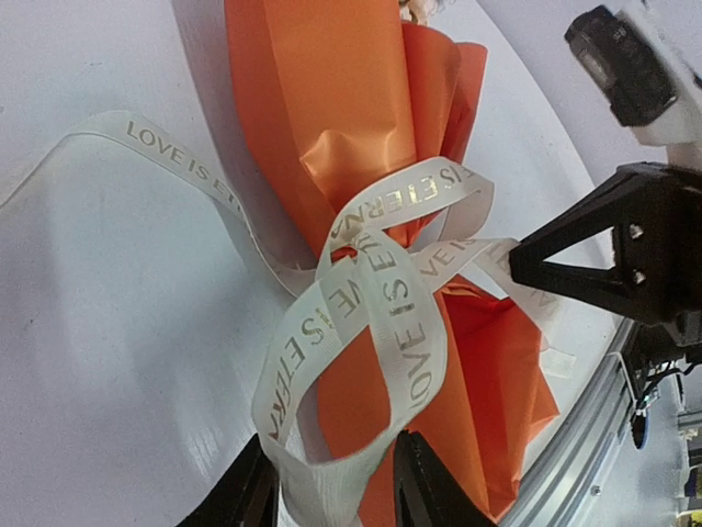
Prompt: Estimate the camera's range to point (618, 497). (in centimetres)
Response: 28.1 centimetres.

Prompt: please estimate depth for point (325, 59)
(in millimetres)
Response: Looks like 151 millimetres.

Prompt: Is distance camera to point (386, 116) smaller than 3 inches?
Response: nope

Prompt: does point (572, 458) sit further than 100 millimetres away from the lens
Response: yep

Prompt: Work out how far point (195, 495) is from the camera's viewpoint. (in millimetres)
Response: It's roughly 131 millimetres from the lens.

